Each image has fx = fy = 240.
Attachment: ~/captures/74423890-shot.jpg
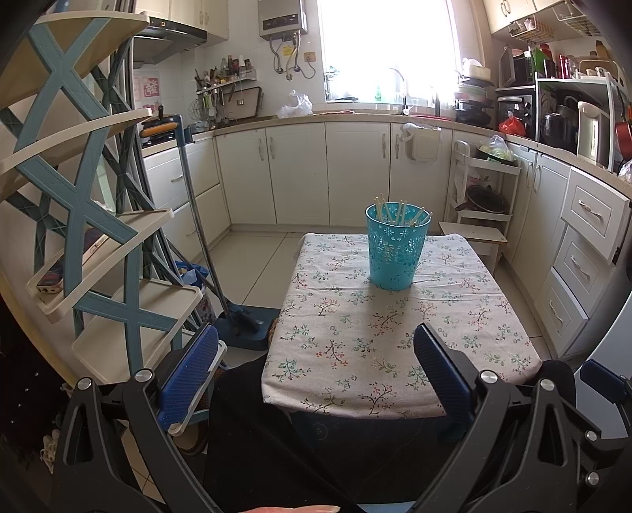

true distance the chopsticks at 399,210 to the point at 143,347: 57.2 centimeters
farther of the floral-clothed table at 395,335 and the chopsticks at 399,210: the chopsticks
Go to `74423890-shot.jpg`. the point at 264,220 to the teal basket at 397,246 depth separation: 124.4 centimeters
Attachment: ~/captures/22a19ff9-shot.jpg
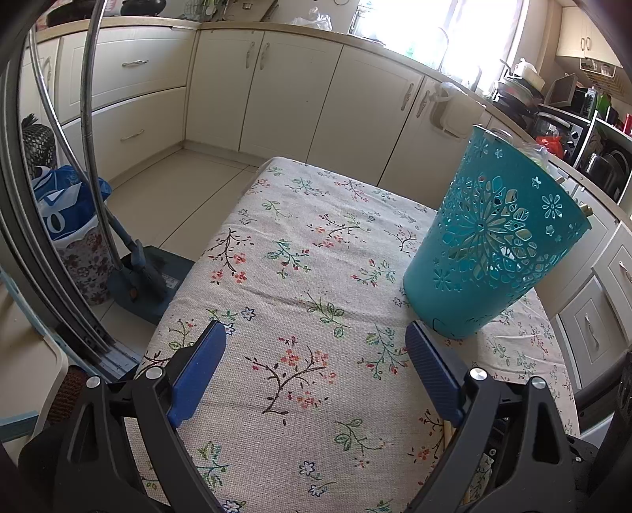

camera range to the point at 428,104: 82.7 centimeters
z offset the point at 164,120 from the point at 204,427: 81.5 centimeters
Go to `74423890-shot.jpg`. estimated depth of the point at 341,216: 154.8 centimeters
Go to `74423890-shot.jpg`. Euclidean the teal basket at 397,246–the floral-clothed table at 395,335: 16.6 centimeters
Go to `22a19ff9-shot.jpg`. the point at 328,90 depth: 89.0 centimeters
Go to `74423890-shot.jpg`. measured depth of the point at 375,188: 139.2 centimeters
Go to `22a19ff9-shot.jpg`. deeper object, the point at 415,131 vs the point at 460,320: the point at 415,131
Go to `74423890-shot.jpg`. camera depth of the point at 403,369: 33.7 centimeters
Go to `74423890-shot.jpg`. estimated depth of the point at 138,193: 33.0 centimeters
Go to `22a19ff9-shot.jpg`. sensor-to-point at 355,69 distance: 80.4 centimeters
